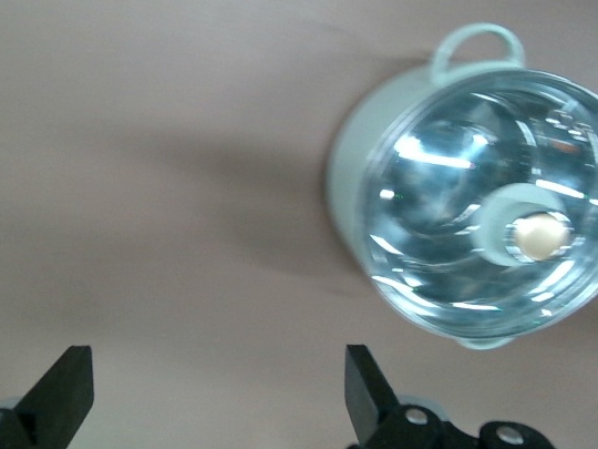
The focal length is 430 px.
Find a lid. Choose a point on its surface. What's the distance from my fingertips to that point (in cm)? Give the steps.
Where the fingertips would meet: pixel (220, 354), depth ~ 16.4 cm
Lid: pixel (478, 148), depth ~ 39.9 cm
Forward = object depth - fingertip depth = 39.9 - 16.4 = 23.5 cm
Right of the fingertips ~ 22.7 cm
Down from the fingertips ~ -10.4 cm
Total distance = sqrt(forward**2 + right**2 + down**2) = sqrt(23.5**2 + 22.7**2 + (-10.4)**2) = 34.3 cm
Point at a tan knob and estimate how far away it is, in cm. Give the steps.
Pixel: (543, 234)
Edges: (514, 243), (569, 229)
Apparent size = sqrt((569 - 514)**2 + (243 - 229)**2) = 57 px
Real size ~ 4.2 cm
Distance = focal length * real size / apparent size = 430 * 4.2 / 57 = 31.7 cm
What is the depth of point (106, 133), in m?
0.472
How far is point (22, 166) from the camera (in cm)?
47.9
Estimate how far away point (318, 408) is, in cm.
58.4
